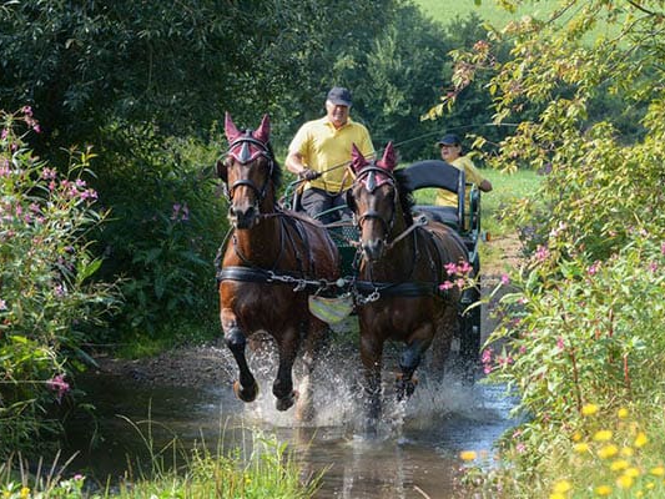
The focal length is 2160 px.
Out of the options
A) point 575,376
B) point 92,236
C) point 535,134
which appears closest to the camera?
point 575,376

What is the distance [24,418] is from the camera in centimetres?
1340

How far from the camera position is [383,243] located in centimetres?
1519

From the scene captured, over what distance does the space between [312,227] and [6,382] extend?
5.24 metres

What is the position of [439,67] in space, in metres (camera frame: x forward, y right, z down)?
(74.56, 3.70, -6.26)

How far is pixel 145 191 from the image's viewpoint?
2516 cm

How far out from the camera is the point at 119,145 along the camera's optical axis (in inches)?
1005

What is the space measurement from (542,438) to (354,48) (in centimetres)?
5614

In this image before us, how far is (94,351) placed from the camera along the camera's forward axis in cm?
2277

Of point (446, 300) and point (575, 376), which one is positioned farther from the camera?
point (446, 300)

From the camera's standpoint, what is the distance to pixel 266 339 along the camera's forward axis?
60.1 feet

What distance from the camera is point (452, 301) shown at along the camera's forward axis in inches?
676

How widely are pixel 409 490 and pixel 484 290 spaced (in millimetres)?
17270

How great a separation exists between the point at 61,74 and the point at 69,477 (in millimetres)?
9227

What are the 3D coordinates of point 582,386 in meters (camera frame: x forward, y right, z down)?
(12.40, 1.43, 0.78)

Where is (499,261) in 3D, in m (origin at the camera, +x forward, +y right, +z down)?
(35.39, 2.74, 0.19)

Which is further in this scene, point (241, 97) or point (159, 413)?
point (241, 97)

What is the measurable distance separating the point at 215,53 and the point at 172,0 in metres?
1.91

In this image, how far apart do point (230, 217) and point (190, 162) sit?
12.8m

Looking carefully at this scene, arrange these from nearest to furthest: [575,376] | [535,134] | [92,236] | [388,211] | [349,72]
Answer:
[575,376]
[388,211]
[535,134]
[92,236]
[349,72]

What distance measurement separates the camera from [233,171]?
603 inches

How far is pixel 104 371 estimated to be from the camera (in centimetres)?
2111

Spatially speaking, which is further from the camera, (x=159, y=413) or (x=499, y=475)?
(x=159, y=413)
